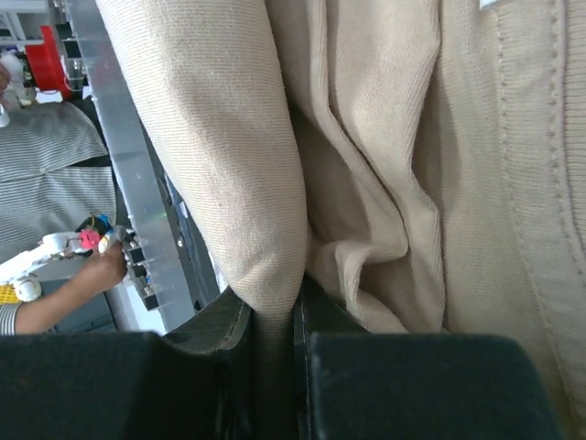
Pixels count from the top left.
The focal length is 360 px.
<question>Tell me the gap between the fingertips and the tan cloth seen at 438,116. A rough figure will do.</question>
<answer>0.09 m</answer>
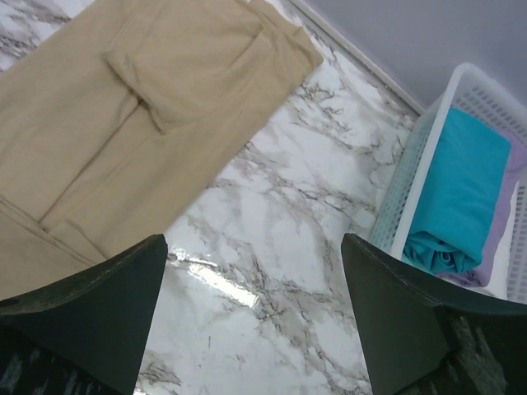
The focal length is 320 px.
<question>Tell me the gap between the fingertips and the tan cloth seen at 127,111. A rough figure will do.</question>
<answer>0.28 m</answer>
